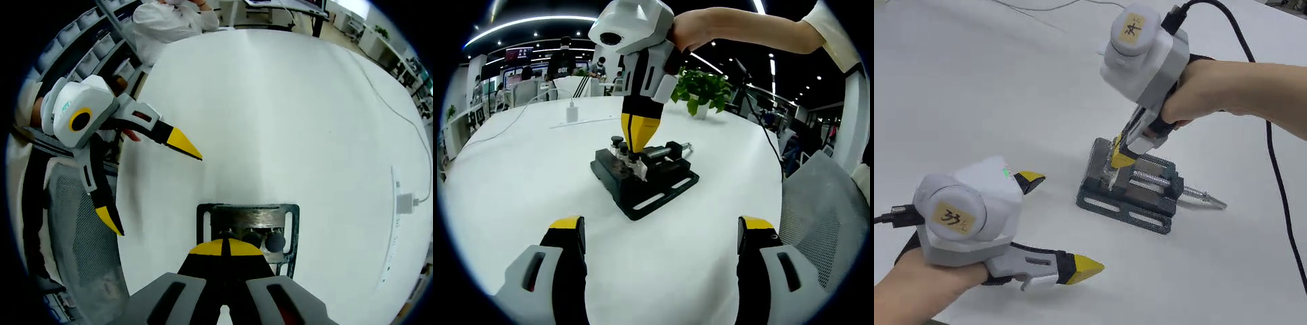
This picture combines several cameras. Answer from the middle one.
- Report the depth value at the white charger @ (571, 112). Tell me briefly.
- 14.9 inches from the camera.
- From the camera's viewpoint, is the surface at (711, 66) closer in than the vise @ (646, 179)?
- No
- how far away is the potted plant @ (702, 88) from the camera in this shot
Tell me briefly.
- The camera is 25.4 inches from the potted plant @ (702, 88).
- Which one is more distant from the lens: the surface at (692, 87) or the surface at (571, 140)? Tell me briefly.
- The surface at (692, 87) sits farther back.
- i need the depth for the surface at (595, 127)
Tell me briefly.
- Depth: 15.6 inches.
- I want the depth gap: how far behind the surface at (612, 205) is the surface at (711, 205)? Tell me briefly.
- Around 1.2 inches, I think.
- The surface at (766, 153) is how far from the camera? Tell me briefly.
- About 19.5 inches.
